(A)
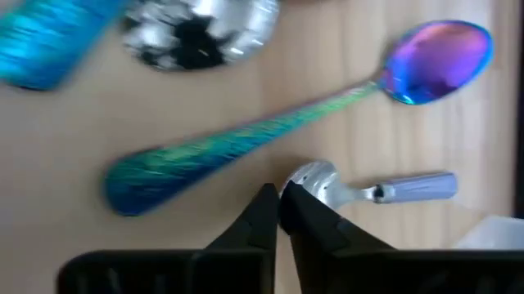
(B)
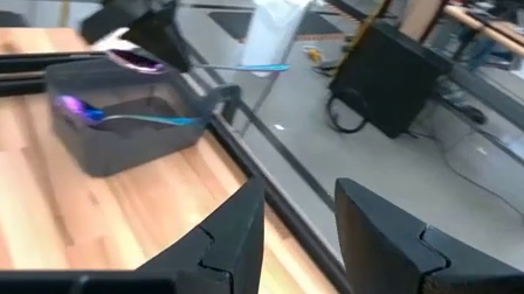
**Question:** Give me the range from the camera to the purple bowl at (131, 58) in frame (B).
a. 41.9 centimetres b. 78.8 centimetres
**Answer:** a

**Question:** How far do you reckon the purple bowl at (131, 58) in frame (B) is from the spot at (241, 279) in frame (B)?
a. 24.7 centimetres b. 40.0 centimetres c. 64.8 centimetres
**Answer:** b

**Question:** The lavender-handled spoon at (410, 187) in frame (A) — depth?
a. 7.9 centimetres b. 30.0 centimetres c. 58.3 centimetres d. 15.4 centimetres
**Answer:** d

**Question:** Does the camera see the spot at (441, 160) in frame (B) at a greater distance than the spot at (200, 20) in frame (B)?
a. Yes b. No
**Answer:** b

